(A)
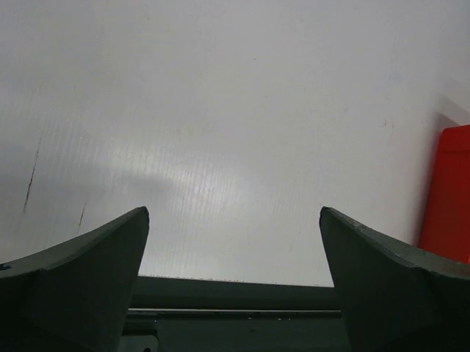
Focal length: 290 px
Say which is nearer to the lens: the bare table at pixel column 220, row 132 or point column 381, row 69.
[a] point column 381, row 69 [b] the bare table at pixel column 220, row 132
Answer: [b]
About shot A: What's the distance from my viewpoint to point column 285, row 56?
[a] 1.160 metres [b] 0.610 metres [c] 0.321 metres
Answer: [c]
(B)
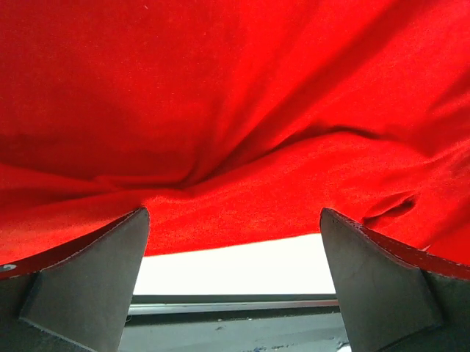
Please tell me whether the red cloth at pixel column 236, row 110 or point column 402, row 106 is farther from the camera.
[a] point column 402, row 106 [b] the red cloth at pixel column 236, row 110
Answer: [a]
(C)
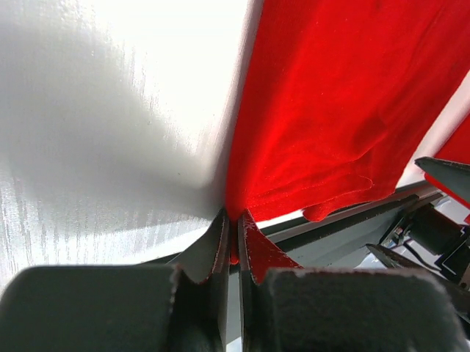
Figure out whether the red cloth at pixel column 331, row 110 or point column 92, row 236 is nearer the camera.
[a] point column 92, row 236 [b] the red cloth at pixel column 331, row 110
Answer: [a]
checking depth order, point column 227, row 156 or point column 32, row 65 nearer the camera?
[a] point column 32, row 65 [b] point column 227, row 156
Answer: [a]
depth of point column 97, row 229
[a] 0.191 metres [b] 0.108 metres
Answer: [b]
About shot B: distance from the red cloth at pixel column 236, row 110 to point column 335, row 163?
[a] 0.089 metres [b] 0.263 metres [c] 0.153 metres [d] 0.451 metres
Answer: [a]
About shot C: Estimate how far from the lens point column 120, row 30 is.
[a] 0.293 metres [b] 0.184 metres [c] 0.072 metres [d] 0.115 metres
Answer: [c]
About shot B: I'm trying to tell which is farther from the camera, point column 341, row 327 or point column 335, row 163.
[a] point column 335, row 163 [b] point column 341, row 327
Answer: [b]
